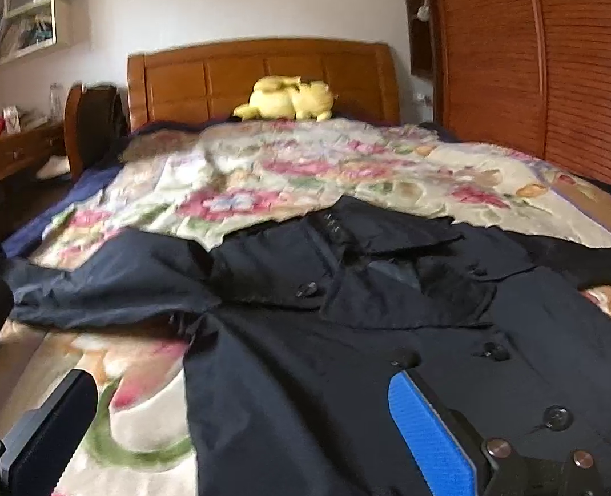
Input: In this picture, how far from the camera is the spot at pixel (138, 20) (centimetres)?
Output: 142.2 centimetres.
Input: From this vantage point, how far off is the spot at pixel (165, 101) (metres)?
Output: 1.559 metres.
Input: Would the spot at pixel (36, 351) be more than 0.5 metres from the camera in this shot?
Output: No.
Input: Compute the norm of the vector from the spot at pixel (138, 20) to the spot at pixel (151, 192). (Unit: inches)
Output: 52.4 inches.
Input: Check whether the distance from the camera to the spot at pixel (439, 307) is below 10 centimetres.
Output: No.
